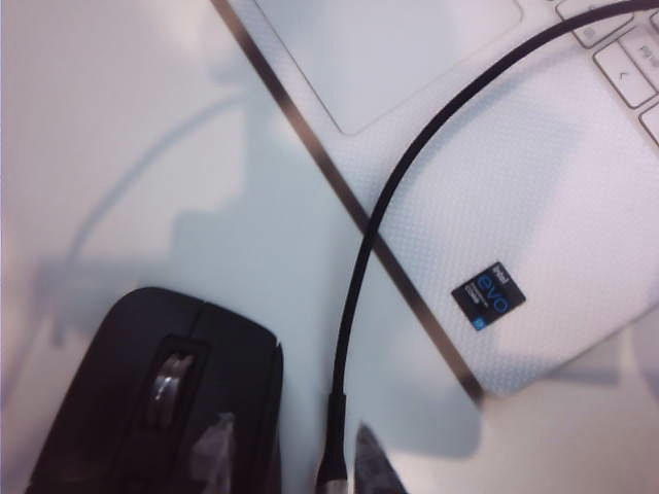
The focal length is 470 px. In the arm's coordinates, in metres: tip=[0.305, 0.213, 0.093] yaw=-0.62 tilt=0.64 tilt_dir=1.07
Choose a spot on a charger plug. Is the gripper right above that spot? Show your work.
Charger plug: pixel (333, 467)
Going straight down, the gripper lands at: (323, 378)
Gap right in the picture ≈ 0.004 m
Gap up in the picture ≈ -0.024 m
Picture right, in the arm's axes = (cos(yaw), sin(yaw)) = (cos(-0.62), sin(-0.62)) = (0.814, -0.581)
Picture up, in the arm's axes = (-sin(yaw), cos(yaw)) = (0.581, 0.814)
Move = gap right * picture right + gap up * picture up = 0.004 * (0.814, -0.581) + (-0.024) * (0.581, 0.814) = (-0.011, -0.022) m
New position = tip + move = (0.305, 0.213) + (-0.011, -0.022) = (0.294, 0.191) m
Length of the move = sqrt((-0.011)^2 + (-0.022)^2) = 0.025 m
Lined up (within 0.02 m)? 0.025 >= 0.02, so no
